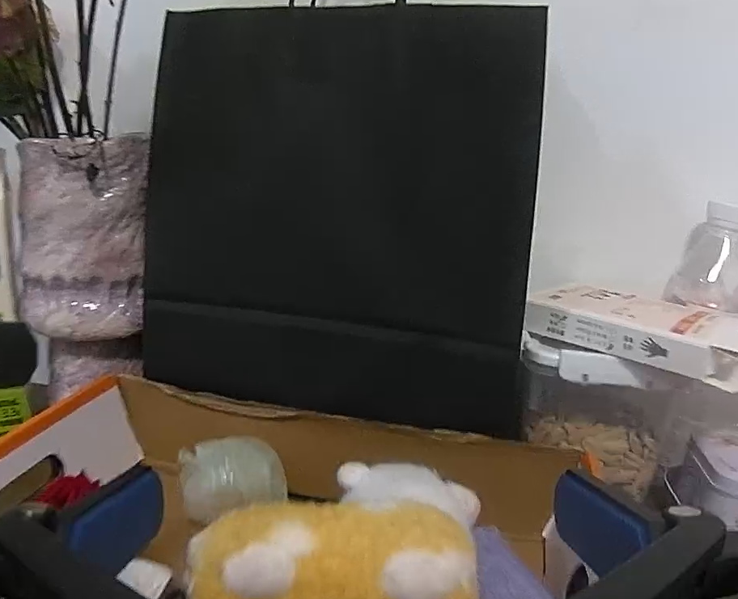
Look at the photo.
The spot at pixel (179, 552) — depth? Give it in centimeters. 32.7 centimeters or so.
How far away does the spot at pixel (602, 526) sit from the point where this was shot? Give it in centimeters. I'd estimate 10.4 centimeters.
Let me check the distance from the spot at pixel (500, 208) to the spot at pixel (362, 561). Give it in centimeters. My estimate is 21.6 centimeters.
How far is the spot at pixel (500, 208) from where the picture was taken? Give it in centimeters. Roughly 32.9 centimeters.
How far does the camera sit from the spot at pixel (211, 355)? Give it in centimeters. Looks like 39.4 centimeters.
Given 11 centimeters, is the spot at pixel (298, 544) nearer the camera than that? no
